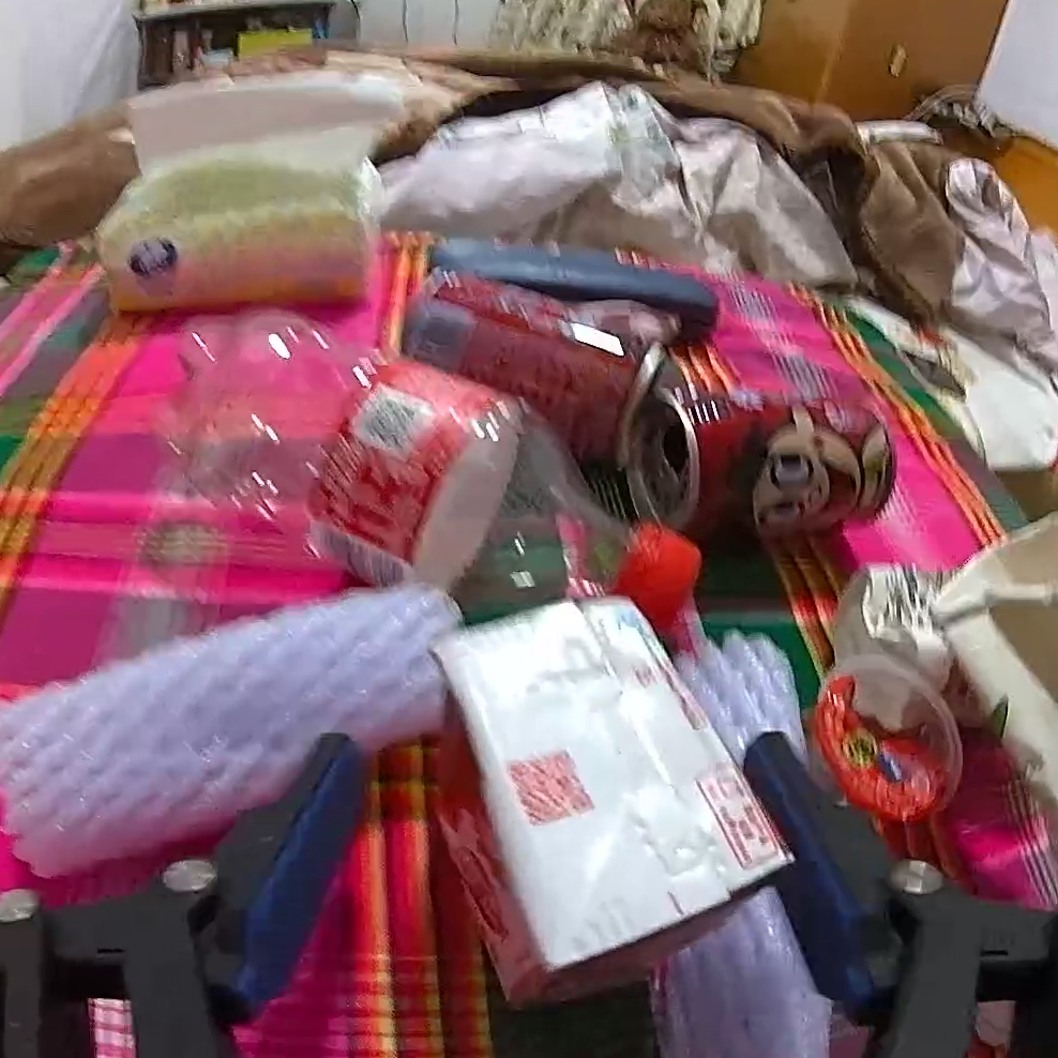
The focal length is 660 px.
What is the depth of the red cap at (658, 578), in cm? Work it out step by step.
True size ≈ 1.9 cm
Endpoints: (621, 565), (693, 591)
Apparent size = √((693 - 621)² + (591 - 565)²) = 77 px
Distance from the camera = focal length · true size / apparent size = 660 · 1.9 / 77 = 16.3 cm
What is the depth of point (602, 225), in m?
0.564
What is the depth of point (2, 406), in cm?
20.1
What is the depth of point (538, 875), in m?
0.073
